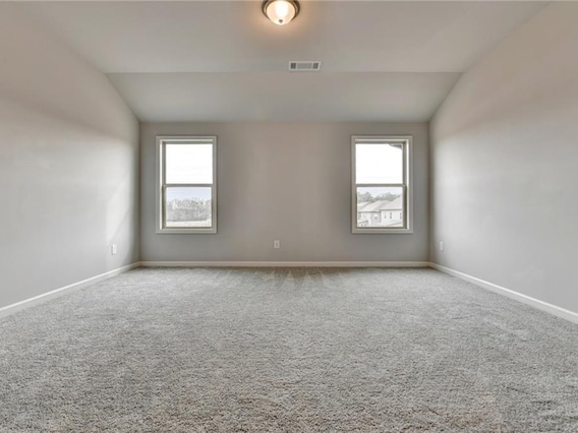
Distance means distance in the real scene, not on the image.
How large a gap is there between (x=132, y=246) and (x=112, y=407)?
3420 mm

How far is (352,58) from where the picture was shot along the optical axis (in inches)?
125

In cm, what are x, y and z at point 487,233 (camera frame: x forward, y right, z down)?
(296, 214, 18)

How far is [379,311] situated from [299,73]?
2.91 meters

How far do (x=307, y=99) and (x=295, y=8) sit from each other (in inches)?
56.8

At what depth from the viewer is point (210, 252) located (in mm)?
4363

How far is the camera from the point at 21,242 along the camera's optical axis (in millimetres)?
2453

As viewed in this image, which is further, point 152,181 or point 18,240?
point 152,181

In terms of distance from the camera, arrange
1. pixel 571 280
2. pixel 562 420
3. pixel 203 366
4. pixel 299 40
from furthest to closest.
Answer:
pixel 299 40 → pixel 571 280 → pixel 203 366 → pixel 562 420

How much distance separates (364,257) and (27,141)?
407cm

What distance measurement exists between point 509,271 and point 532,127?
4.40ft

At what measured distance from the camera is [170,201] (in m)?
4.47

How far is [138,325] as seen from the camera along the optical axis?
2059 millimetres

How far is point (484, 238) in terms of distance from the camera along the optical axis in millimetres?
3005

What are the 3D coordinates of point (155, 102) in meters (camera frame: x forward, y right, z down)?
(3.97, -1.85, -1.58)

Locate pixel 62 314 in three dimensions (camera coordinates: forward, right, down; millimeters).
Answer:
(2322, -1814, 791)

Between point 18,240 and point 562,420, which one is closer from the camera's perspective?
point 562,420

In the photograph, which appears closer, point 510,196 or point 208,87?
point 510,196

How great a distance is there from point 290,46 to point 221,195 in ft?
7.45

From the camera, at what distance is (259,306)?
2464mm

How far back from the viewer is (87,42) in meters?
2.93

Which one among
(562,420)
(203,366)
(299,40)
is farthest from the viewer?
(299,40)

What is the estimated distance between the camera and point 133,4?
8.25 feet
